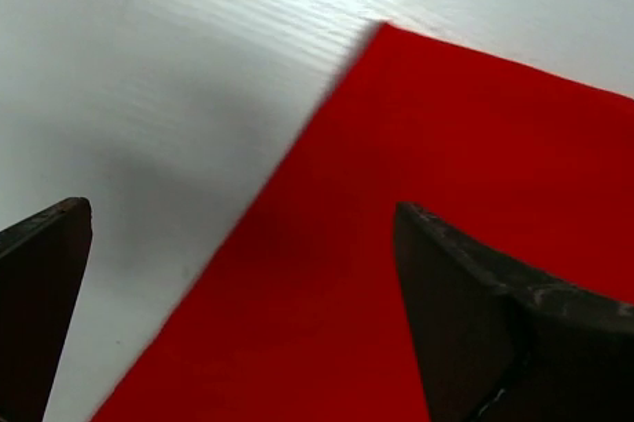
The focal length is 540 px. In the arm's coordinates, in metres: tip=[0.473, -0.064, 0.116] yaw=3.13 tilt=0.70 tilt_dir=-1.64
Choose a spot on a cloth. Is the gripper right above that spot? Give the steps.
Cloth: at (279, 370)
Where the gripper would land: (237, 144)
Gap right in the image ≈ 0.020 m
Gap up in the image ≈ -0.118 m
Image right, in the arm's axes = (cos(yaw), sin(yaw)) = (cos(3.13), sin(3.13)) = (-1.000, 0.012)
Image up, in the arm's axes = (-sin(yaw), cos(yaw)) = (-0.012, -1.000)
Move = gap right × image right + gap up × image up = 0.020 × (-1.000, 0.012) + (-0.118) × (-0.012, -1.000) = (-0.019, 0.118) m
Goal = tip + move = (0.473, -0.064) + (-0.019, 0.118) = (0.454, 0.054) m
Distance to move = √((-0.019)² + 0.118²) = 0.120 m
Lined up (within 0.02 m)? 0.120 ≥ 0.02, so no
